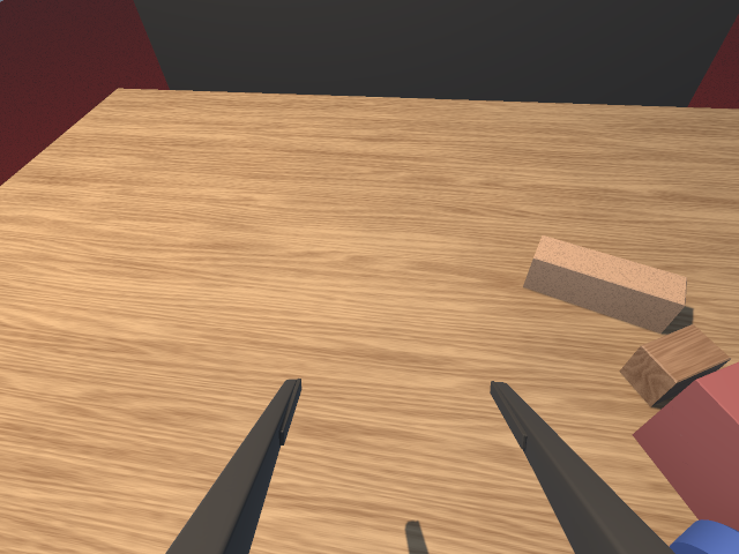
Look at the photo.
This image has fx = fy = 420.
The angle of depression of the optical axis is 49 deg.
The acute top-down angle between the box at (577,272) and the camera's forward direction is 59 deg.
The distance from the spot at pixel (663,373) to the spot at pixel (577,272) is 7.4 cm.
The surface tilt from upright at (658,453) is 0 deg.
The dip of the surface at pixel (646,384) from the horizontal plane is 90 deg.
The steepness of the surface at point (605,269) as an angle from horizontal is 0 deg.
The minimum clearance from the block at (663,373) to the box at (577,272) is 1.2 cm.
